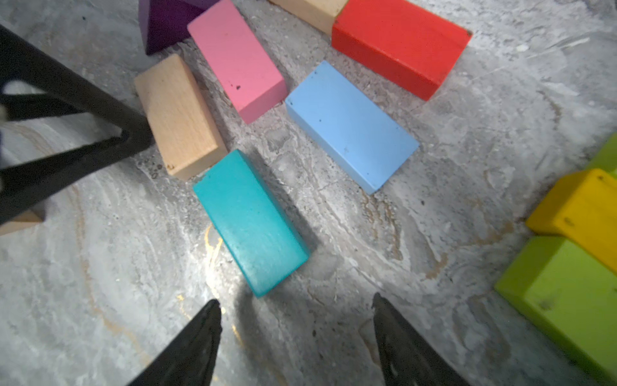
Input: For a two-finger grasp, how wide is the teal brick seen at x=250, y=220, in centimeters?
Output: 2.9 cm
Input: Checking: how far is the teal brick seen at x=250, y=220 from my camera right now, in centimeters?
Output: 9.7 cm
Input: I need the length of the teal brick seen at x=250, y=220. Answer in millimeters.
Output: 59 mm
